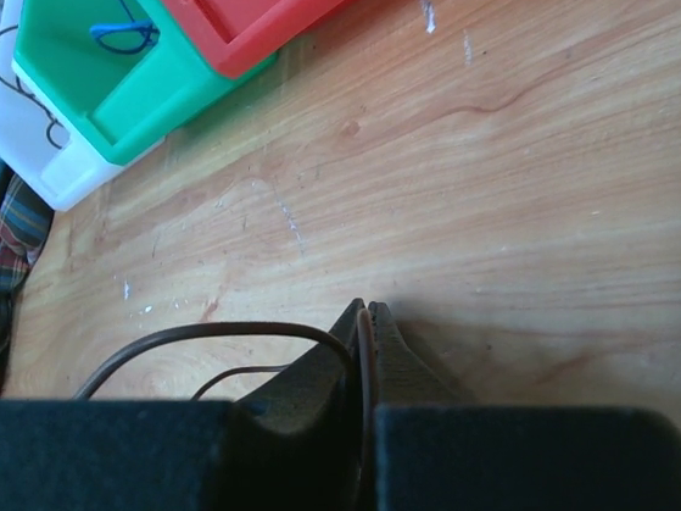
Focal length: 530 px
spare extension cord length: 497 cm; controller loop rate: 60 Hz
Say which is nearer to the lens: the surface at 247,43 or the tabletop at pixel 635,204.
The tabletop at pixel 635,204.
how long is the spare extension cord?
497 cm
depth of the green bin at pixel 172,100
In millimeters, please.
222 millimeters.
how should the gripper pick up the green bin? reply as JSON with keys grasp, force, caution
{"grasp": "pinch an exposed part of the rim or side wall", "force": "moderate, enough to hold without flexing the plastic", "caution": "keep it level so the blue item inside doesn't fall out, and avoid bumping the neighbouring bins"}
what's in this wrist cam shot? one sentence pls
A dark gripper with a cable looping over it points at a scuffed wood-grain surface, with white, green and red plastic bins at the upper left and some plaid fabric at the left edge.
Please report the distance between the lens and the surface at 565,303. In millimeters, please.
109 millimeters.
